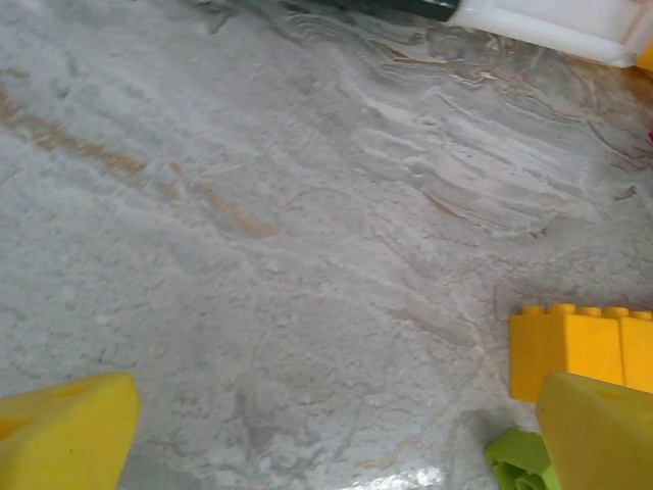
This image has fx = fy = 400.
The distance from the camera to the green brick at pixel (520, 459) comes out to 0.158 m.
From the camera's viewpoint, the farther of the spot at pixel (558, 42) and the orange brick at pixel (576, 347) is the spot at pixel (558, 42).
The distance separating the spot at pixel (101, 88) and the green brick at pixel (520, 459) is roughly 0.217 m.
